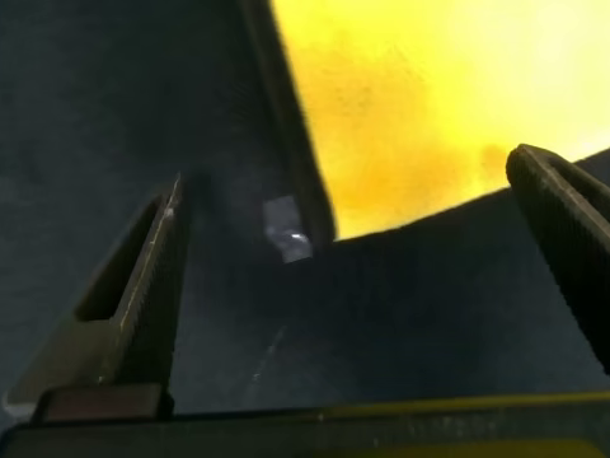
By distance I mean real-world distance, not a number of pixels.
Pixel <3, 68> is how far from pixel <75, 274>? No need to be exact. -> About 67 millimeters.
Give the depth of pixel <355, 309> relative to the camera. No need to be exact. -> About 165 millimeters.
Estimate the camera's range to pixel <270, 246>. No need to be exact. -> About 150 millimeters.
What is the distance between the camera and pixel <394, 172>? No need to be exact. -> About 148 millimeters.
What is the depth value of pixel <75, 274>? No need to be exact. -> About 137 millimeters.
